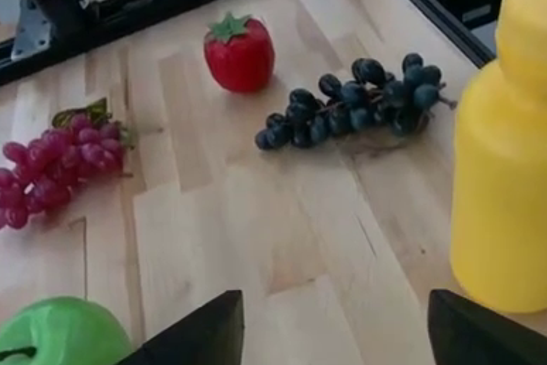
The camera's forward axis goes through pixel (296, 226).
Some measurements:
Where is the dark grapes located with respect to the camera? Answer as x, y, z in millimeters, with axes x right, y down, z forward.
(47, -102, 355)
